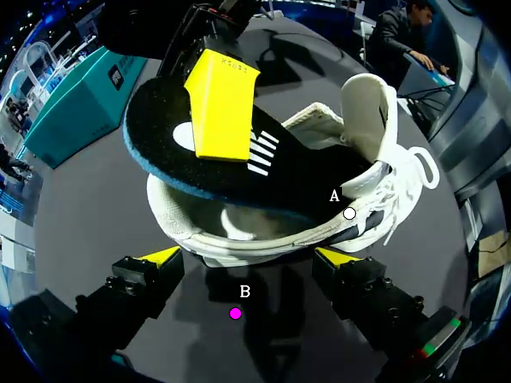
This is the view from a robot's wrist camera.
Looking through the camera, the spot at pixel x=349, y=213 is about three inches away.
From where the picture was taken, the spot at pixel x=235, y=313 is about six inches away.
